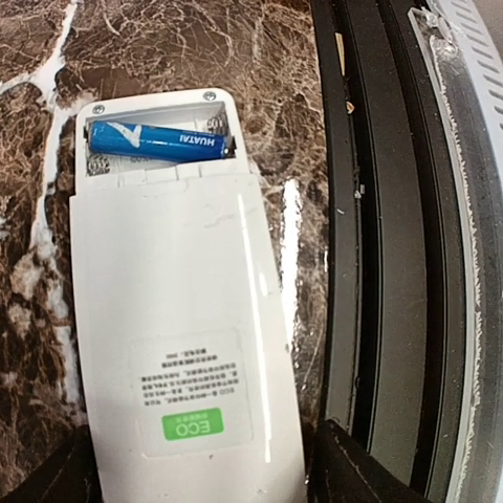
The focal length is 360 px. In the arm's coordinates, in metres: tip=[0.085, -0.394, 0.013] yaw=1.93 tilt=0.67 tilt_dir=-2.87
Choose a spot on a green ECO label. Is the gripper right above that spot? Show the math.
Green ECO label: pixel (200, 423)
Spot straight below the gripper: (208, 443)
Gap right in the picture: about -0.003 m
Gap up in the picture: about 0.010 m
Picture right, in the arm's axes = (cos(yaw), sin(yaw)) = (cos(1.93), sin(1.93)) = (-0.352, 0.936)
Picture up, in the arm's axes = (-sin(yaw), cos(yaw)) = (-0.936, -0.352)
Move = gap right * picture right + gap up * picture up = -0.003 * (-0.352, 0.936) + 0.010 * (-0.936, -0.352) = (-0.008, -0.006) m
Target = tip + move = (0.085, -0.394) + (-0.008, -0.006) = (0.077, -0.400) m
Distance to move = sqrt((-0.008)^2 + (-0.006)^2) = 0.010 m
Lined up (within 0.02 m)? 0.010 < 0.02, so yes
